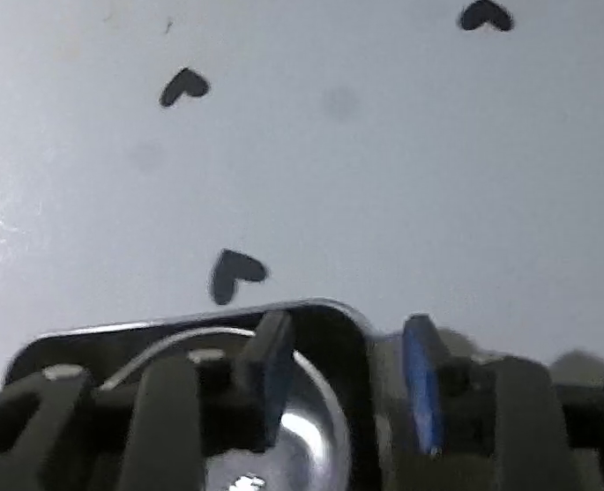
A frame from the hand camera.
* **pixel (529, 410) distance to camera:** 7.6 cm
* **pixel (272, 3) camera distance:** 31.5 cm
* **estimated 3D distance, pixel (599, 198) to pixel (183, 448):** 20.2 cm
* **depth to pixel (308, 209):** 25.3 cm
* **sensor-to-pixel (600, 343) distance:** 20.0 cm
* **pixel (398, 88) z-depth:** 27.0 cm
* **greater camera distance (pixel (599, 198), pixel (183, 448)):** pixel (599, 198)
